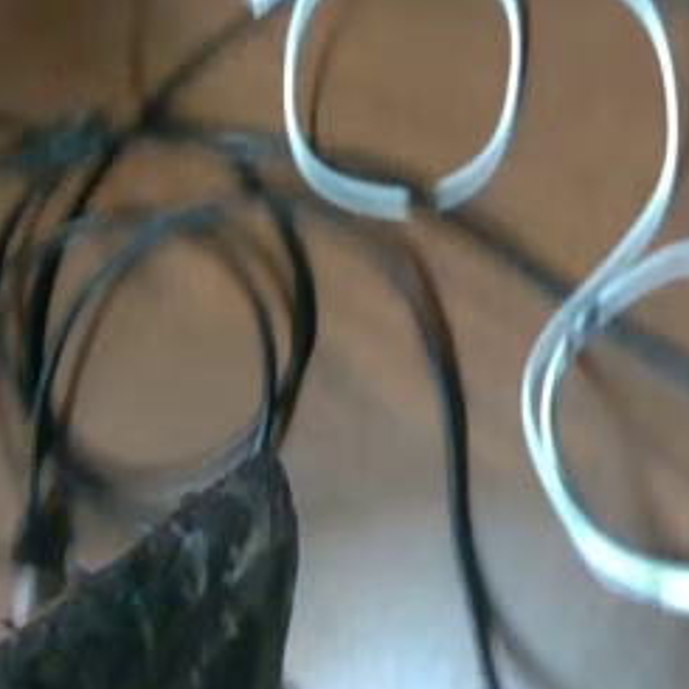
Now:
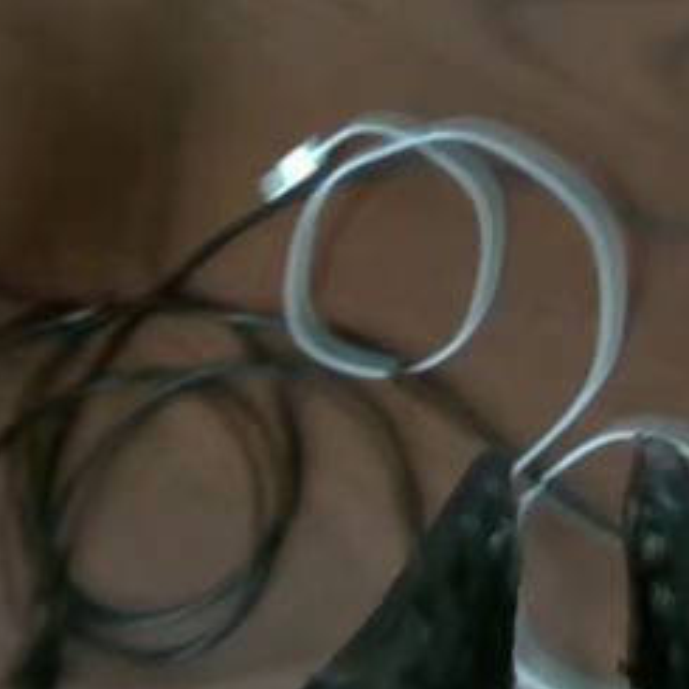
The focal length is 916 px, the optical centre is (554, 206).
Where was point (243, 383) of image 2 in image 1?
[240, 221]
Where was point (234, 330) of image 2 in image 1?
[225, 154]
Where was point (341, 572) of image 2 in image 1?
[364, 424]
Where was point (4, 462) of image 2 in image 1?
out of view
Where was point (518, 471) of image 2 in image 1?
[561, 305]
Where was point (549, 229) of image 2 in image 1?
[586, 21]
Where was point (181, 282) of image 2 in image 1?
[165, 102]
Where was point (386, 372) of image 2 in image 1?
[401, 199]
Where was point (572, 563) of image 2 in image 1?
[628, 408]
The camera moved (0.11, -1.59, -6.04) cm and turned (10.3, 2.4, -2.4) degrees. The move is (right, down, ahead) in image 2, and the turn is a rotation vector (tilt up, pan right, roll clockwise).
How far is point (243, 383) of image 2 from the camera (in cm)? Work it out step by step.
Same point in image 1: (240, 221)
Lens distortion: small
With the camera's turn undone = (240, 221) rotated by (-10.3, -2.4, 2.4) degrees = (186, 375)
Disparity in x = 186 - 243 = -57 px
Pixels from centre = 186 - 554 = -368 px
Depth = (focal length * move right - pixels from centre * move ahead) / disparity = (916 * 0.11 - (-368) * (-6.04)) / (-57) = (100.76 - 2222.72) / (-57) = -2121.96 / (-57) = 37.2 cm
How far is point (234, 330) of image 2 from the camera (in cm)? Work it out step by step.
Same point in image 1: (225, 154)
Lens distortion: small
With the camera's turn undone = (225, 154) rotated by (-10.3, -2.4, 2.4) degrees = (178, 305)
Disparity in x = 178 - 234 = -56 px
Pixels from centre = 178 - 554 = -376 px
Depth = (focal length * move right - pixels from centre * move ahead) / disparity = (916 * 0.11 - (-376) * (-6.04)) / (-56) = (100.76 - 2271.04) / (-56) = -2170.28 / (-56) = 38.8 cm
